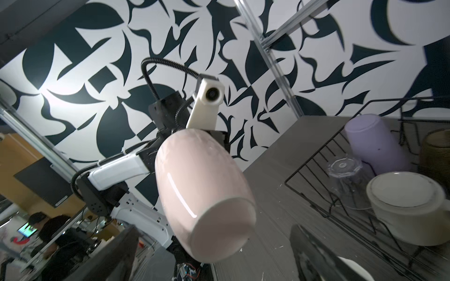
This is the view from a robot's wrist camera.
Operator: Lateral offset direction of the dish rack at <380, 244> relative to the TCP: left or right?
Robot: Right
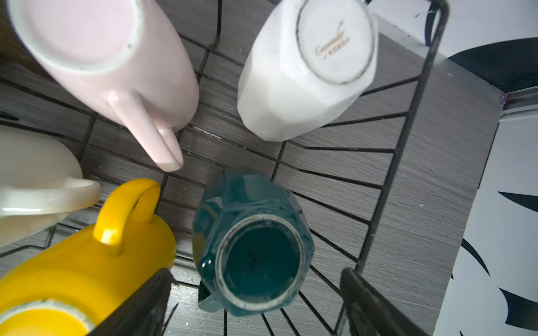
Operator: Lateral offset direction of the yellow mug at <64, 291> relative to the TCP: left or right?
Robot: Left
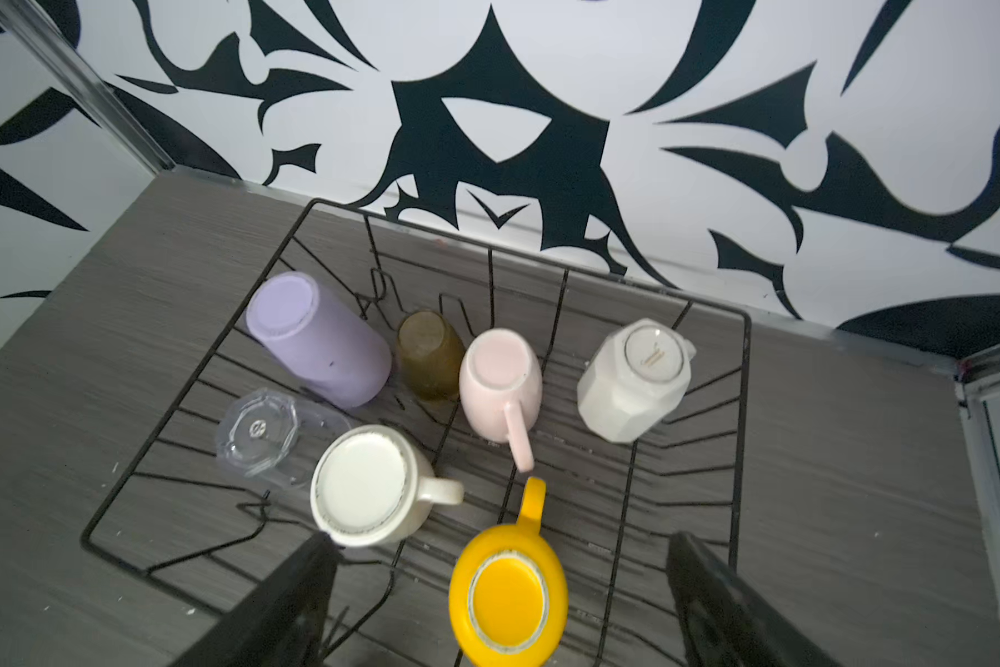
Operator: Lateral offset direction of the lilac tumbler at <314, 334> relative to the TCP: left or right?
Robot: Left
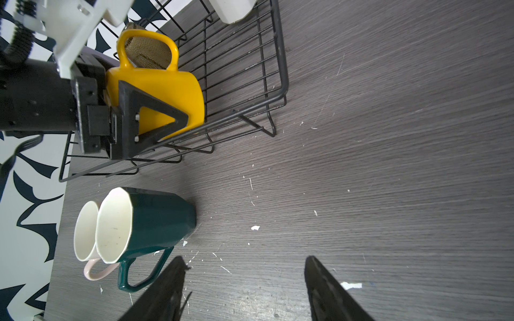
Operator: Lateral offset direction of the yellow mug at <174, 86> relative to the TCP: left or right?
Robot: Left
